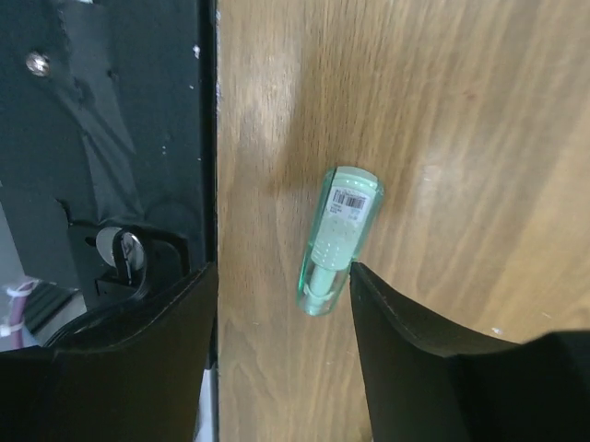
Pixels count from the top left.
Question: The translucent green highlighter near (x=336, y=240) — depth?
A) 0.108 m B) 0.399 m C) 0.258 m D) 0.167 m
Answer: D

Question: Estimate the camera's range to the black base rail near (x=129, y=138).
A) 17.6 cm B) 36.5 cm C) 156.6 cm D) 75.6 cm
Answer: A

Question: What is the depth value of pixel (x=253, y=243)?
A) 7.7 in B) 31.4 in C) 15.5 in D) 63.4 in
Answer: A

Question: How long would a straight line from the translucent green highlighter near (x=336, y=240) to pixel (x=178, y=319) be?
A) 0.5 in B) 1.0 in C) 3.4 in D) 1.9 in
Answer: C

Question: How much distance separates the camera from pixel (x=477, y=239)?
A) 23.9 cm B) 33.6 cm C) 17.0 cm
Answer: C

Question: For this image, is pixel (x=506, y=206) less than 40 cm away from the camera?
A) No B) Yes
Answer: B

